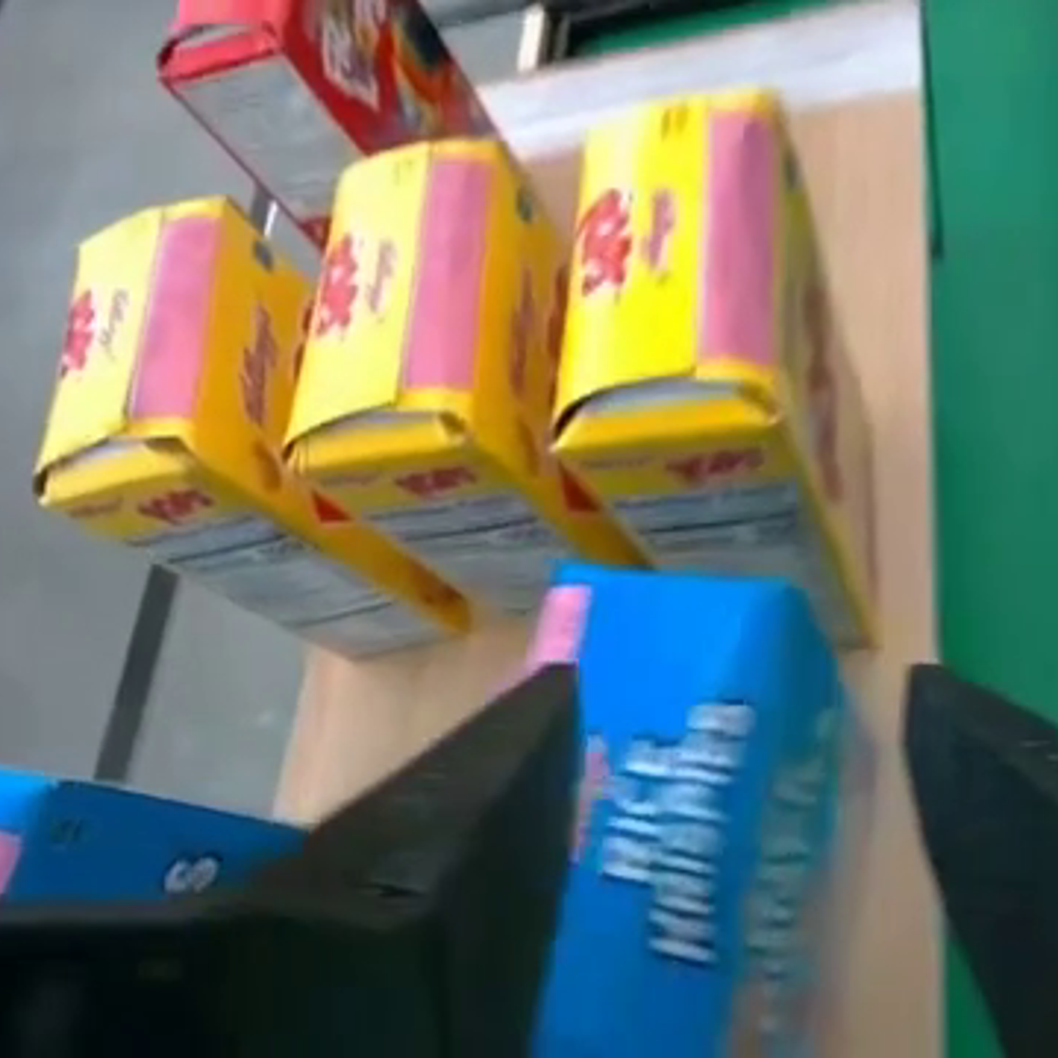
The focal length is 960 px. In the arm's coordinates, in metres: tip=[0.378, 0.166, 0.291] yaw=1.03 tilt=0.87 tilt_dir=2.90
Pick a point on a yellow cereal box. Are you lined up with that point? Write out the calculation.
Yellow cereal box: pixel (418, 439)
Where the gripper would land, going straight down: (805, 767)
Offset right in the image: about -0.063 m
Offset up in the image: about 0.061 m
Image right, in the arm's axes = (cos(yaw), sin(yaw)) = (cos(1.03), sin(1.03)) = (0.515, 0.857)
Image up, in the arm's axes = (-sin(yaw), cos(yaw)) = (-0.857, 0.515)
Move = offset right * image right + offset up * image up = -0.063 * (0.515, 0.857) + 0.061 * (-0.857, 0.515) = (-0.085, -0.023) m
New position = tip + move = (0.378, 0.166) + (-0.085, -0.023) = (0.293, 0.143) m
Length of the move = sqrt((-0.085)^2 + (-0.023)^2) = 0.088 m
Lined up (within 0.02 m)? 0.088 >= 0.02, so no
